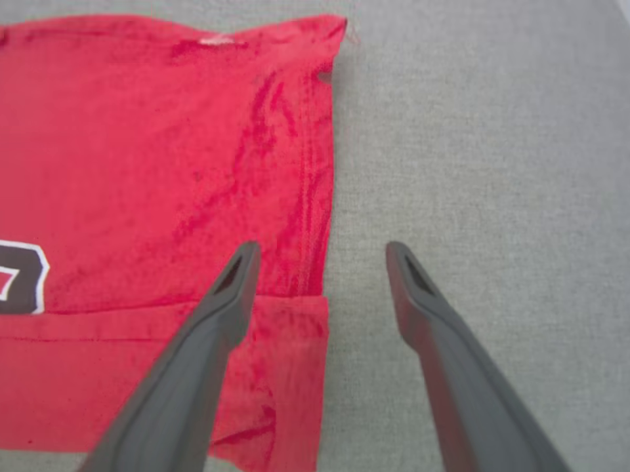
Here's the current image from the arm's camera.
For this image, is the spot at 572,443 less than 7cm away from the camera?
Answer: Nope
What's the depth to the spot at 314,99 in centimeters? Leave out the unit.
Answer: 18.4
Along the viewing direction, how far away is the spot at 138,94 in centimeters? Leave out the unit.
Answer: 19.2
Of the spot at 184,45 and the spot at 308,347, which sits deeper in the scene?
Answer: spot at 184,45
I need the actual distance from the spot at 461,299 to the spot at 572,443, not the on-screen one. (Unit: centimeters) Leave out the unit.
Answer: 9.2
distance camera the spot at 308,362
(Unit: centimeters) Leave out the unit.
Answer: 15.3
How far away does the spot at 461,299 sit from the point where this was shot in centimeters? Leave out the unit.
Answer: 17.3
